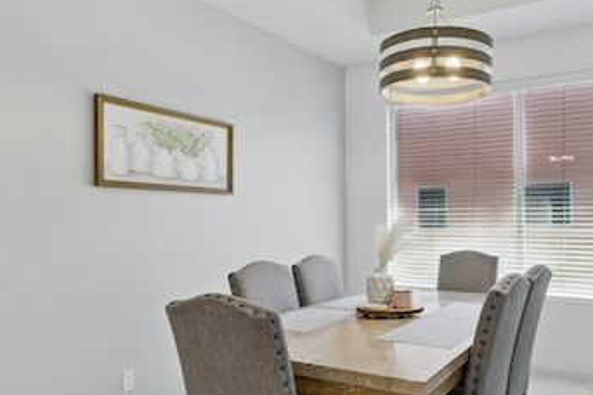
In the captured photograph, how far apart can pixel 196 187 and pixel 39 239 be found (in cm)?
100

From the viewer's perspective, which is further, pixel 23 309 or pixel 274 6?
pixel 274 6

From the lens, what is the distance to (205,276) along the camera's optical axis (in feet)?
11.4

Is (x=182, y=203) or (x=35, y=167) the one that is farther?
(x=182, y=203)

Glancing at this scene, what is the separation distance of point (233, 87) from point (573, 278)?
2.92 metres

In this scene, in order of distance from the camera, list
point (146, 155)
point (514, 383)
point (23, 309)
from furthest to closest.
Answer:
point (146, 155) > point (23, 309) > point (514, 383)

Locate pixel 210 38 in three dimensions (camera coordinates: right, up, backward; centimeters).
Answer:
(-54, 105, -359)

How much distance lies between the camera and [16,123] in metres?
2.62

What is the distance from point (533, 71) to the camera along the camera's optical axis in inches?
149

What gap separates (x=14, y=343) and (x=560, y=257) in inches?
140

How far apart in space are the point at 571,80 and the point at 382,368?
10.1ft

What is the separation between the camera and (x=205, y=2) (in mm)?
3562

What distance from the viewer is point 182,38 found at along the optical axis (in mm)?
3419

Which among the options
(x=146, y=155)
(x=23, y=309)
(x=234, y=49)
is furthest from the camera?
(x=234, y=49)

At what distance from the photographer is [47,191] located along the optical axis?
2725 millimetres

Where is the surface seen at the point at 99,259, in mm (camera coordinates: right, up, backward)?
(-1044, -348, -2916)

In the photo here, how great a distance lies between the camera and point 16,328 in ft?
8.43

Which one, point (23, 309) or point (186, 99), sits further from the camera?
point (186, 99)

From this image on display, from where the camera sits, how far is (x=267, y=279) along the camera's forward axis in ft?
9.02

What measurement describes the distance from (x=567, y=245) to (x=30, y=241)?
3.50 metres

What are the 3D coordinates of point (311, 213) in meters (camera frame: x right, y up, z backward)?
(0.16, -0.15, -4.44)

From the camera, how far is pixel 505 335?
70.6 inches

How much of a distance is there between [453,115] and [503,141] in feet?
1.72
